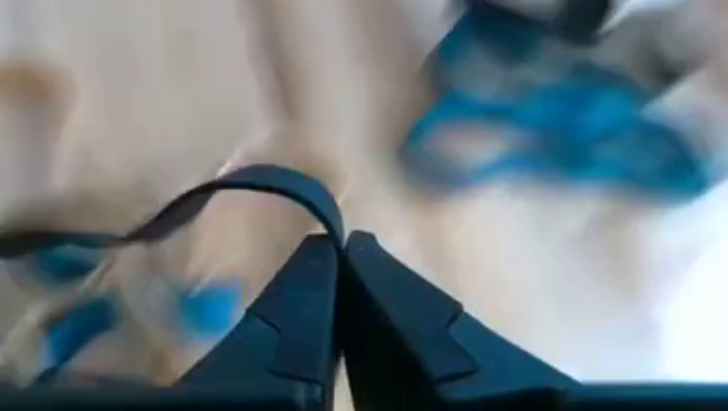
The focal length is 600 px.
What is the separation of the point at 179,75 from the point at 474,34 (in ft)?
0.465

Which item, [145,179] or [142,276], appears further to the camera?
[145,179]

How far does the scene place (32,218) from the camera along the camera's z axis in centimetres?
19.2

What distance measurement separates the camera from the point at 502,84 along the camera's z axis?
300 mm

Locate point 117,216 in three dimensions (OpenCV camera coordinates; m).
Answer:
(-0.088, 0.004, 0.207)

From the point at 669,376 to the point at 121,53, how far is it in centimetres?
27.0

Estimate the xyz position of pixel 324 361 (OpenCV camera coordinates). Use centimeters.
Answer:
(-0.4, 1.6, 6.4)

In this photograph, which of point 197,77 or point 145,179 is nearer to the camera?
point 145,179

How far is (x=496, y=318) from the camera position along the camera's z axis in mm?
258

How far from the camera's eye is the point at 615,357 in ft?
0.905

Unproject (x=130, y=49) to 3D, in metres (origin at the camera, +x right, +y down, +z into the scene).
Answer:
(-0.094, -0.063, 0.230)

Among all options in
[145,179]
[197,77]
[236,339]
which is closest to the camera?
[236,339]

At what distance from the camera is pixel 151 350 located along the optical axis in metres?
0.180

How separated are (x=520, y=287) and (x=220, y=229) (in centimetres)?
13.0

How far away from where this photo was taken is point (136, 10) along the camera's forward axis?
23.7 cm

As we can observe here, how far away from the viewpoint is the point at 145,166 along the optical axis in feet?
0.714

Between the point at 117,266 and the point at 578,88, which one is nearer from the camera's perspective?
the point at 117,266

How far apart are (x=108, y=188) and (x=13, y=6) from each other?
0.279 feet

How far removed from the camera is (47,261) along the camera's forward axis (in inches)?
7.20

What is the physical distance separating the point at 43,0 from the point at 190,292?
0.448ft

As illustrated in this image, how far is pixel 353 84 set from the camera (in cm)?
26.9

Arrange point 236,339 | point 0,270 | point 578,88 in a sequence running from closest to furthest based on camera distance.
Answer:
point 236,339 → point 0,270 → point 578,88

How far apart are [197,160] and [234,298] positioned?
63 mm
